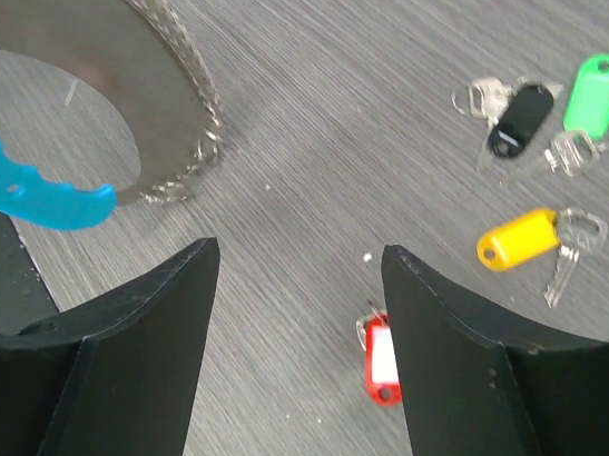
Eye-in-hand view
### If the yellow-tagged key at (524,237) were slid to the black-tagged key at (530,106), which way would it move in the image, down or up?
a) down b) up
b

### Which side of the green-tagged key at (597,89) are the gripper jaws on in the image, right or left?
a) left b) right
a

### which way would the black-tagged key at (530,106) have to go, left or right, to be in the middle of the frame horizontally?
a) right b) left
b

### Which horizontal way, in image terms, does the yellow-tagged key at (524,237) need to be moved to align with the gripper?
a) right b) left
b

